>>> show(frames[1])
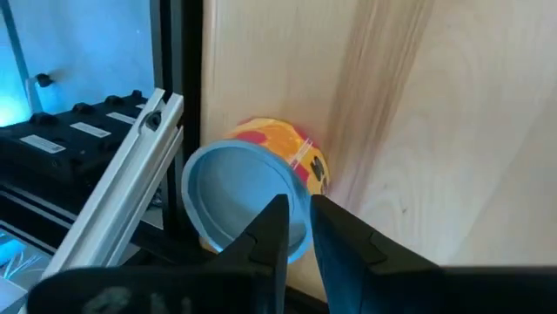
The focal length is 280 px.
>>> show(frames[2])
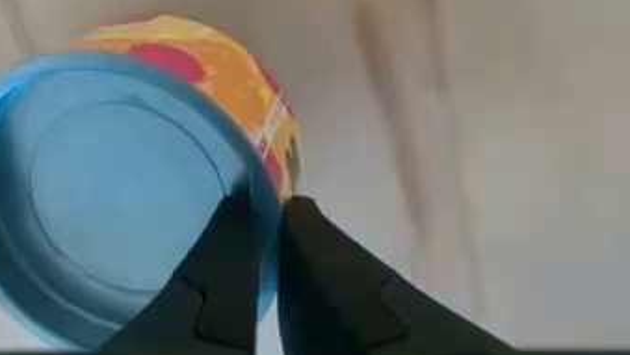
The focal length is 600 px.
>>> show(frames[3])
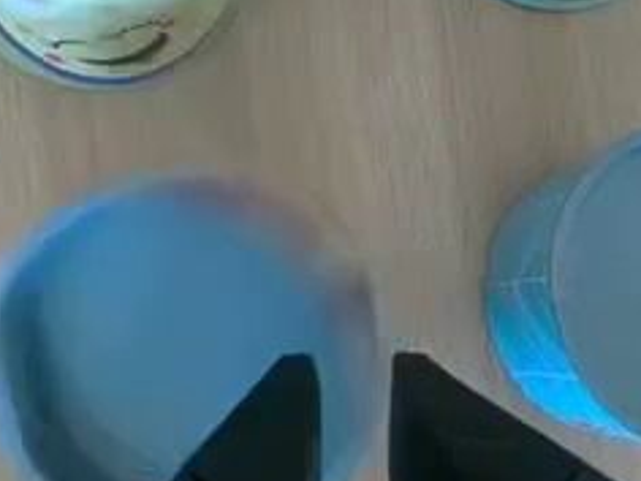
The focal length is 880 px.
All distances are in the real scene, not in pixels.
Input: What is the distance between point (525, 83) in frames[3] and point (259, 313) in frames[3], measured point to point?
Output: approx 0.090 m
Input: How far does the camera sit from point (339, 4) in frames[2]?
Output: Maybe 0.137 m.
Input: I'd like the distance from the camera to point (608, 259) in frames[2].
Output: Maybe 0.169 m.
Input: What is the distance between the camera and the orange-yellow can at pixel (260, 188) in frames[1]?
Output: About 0.128 m from the camera.
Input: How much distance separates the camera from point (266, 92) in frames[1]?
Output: Roughly 0.138 m.
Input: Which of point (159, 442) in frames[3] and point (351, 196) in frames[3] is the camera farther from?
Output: Probably point (351, 196) in frames[3].
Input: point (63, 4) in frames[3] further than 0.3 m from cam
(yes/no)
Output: No
